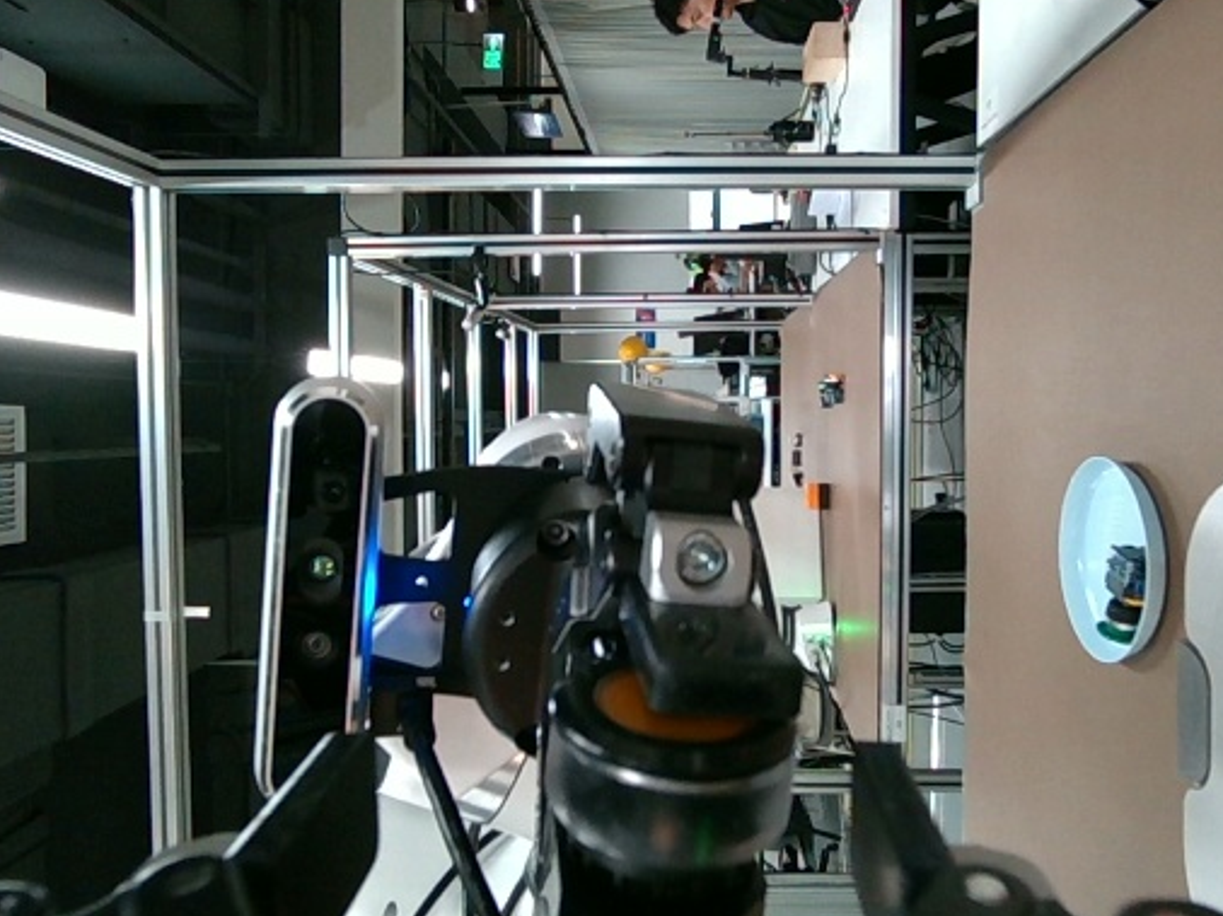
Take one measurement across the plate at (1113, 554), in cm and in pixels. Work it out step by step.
Real span ≈ 17.9 cm
Opposite edges: (1113, 460), (1113, 661)
Span in pixels = 661 - 460 = 201 px
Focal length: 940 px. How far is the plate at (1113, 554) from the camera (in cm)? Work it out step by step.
Depth = focal length · real span / span in pixels = 940 · 17.9 / 201 = 83.7 cm
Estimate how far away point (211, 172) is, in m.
1.367
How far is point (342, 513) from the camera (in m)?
0.244
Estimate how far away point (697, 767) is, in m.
0.141
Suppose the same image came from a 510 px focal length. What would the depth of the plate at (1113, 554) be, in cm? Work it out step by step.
Depth = focal length · real span / span in pixels = 510 · 17.9 / 201 = 45.4 cm
